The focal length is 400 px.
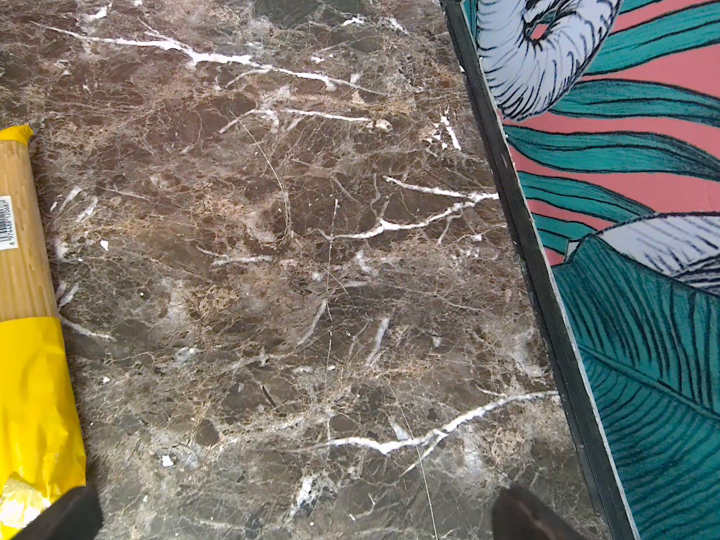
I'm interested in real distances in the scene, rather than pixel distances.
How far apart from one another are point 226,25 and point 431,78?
0.712ft

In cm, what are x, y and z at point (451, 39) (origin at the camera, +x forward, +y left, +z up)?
(49.0, -10.0, 24.8)

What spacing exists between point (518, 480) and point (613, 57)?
1.140 feet

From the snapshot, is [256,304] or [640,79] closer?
[256,304]

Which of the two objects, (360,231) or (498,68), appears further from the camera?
(498,68)

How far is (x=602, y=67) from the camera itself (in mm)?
407

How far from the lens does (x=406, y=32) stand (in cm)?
45.5

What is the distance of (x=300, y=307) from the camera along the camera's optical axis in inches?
12.38

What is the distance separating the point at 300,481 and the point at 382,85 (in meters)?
0.353

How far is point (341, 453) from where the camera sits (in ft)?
0.948

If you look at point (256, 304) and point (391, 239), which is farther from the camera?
point (391, 239)

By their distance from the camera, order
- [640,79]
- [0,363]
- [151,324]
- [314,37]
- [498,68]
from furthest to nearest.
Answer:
[498,68], [314,37], [640,79], [151,324], [0,363]

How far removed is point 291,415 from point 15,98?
1.088 ft

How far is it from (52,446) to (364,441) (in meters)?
0.204

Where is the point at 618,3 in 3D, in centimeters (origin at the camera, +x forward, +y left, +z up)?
(39.1, -21.6, 21.4)

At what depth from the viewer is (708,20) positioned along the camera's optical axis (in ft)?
1.095

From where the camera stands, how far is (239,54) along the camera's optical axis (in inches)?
14.86

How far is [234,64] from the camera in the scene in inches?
14.65

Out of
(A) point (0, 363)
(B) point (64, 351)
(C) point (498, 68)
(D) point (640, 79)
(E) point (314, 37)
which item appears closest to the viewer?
(A) point (0, 363)

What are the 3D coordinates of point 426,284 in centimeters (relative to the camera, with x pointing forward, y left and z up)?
(35.9, -5.4, -1.3)

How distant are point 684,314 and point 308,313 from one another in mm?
291

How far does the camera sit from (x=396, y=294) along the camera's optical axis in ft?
1.135

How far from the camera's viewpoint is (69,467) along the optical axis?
20.5 centimetres
